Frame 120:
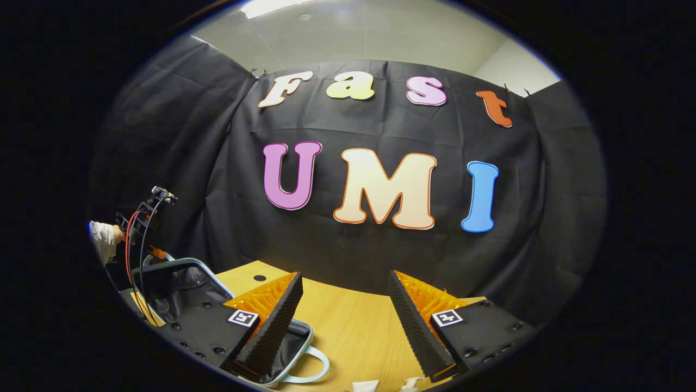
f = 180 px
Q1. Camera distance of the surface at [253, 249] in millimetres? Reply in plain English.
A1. Looking through the camera, the surface at [253, 249] is about 773 mm away.

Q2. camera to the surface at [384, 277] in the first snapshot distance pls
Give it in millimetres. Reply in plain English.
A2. The surface at [384, 277] in the first snapshot lies at roughly 636 mm from the camera.

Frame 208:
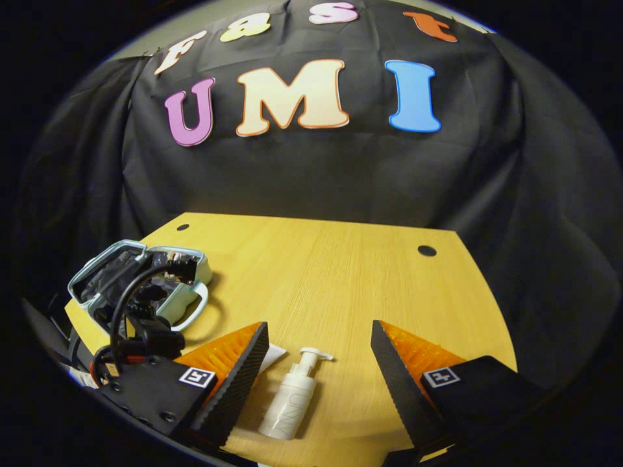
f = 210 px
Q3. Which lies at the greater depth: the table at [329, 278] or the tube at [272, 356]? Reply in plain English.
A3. Of the pair the table at [329, 278] and the tube at [272, 356], the one farther out is the table.

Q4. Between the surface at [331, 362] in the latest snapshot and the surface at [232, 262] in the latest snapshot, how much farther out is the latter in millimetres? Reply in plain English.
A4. The difference in camera distance, the surface at [232, 262] in the latest snapshot minus the surface at [331, 362] in the latest snapshot, is 258 mm.

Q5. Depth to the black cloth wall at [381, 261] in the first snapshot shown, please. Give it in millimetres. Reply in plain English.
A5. The distance between the camera and the black cloth wall at [381, 261] in the first snapshot shown comes out to 642 mm.

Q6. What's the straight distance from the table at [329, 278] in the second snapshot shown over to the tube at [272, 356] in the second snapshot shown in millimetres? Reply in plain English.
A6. From the table at [329, 278] in the second snapshot shown to the tube at [272, 356] in the second snapshot shown it is 231 mm.

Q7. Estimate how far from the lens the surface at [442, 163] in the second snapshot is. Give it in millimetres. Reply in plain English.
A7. The z-distance from the camera to the surface at [442, 163] in the second snapshot is 548 mm.

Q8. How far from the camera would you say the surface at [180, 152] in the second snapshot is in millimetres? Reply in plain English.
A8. The depth at the surface at [180, 152] in the second snapshot is 718 mm.

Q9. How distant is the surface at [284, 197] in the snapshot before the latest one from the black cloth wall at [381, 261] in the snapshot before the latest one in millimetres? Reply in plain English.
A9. As the crow flies, the black cloth wall at [381, 261] in the snapshot before the latest one to the surface at [284, 197] in the snapshot before the latest one is 508 mm.

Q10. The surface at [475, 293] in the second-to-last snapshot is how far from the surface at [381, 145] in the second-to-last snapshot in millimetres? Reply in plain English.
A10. Between the surface at [381, 145] in the second-to-last snapshot and the surface at [475, 293] in the second-to-last snapshot, the distance is 887 mm.

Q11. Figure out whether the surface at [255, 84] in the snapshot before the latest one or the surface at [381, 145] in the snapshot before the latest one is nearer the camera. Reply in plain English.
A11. Of the surface at [381, 145] in the snapshot before the latest one and the surface at [255, 84] in the snapshot before the latest one, the shallower in depth is the surface at [381, 145] in the snapshot before the latest one.

